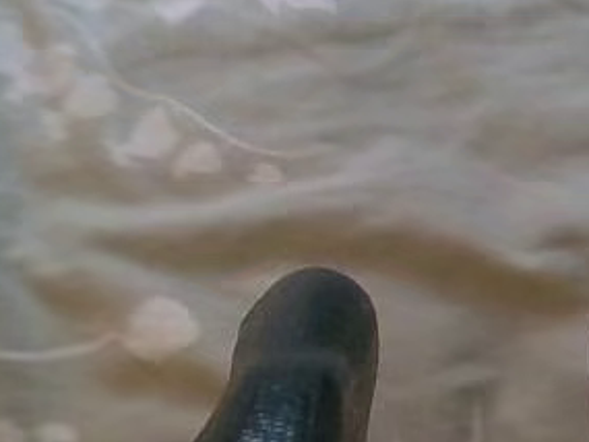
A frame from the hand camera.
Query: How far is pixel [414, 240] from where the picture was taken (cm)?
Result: 25.4 cm
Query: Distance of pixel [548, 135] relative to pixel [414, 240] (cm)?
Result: 6.0 cm
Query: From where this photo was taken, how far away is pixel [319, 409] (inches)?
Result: 2.7 in
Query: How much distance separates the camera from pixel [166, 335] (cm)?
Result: 25.1 cm
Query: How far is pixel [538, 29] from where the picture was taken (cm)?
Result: 29.2 cm
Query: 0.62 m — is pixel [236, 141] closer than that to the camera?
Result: Yes
